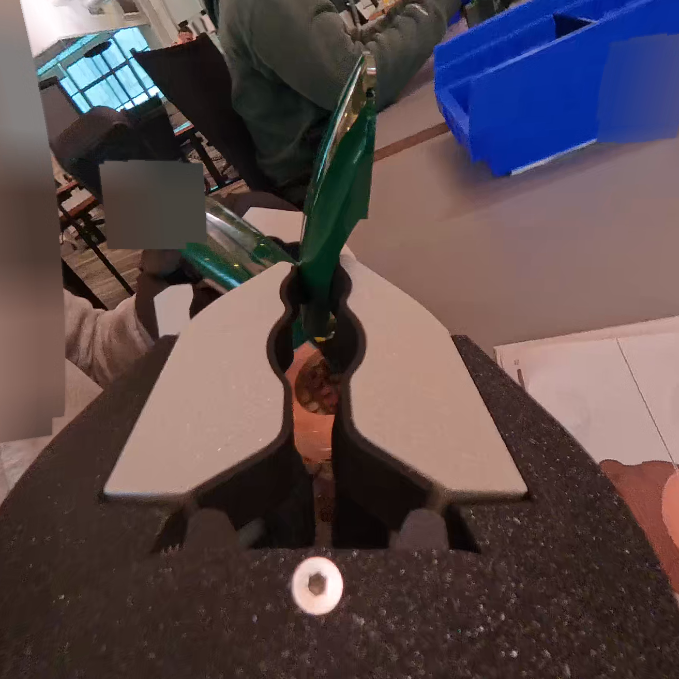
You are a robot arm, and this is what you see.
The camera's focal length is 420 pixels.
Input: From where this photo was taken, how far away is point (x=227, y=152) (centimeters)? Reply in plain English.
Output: From the viewpoint of this photo, point (x=227, y=152) is 92.3 cm away.
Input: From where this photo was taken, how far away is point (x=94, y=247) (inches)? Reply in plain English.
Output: Seen from the camera, point (x=94, y=247) lies at a depth of 104.0 in.
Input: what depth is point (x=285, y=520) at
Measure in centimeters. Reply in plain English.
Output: From where the picture was taken, point (x=285, y=520) is about 23.0 cm away.
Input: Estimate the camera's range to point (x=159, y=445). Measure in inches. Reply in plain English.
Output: Point (x=159, y=445) sits 2.8 in from the camera.
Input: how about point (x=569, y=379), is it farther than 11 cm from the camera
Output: yes
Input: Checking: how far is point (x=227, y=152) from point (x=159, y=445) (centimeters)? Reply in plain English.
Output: Taking depth into account, point (x=227, y=152) and point (x=159, y=445) are 99.6 cm apart.
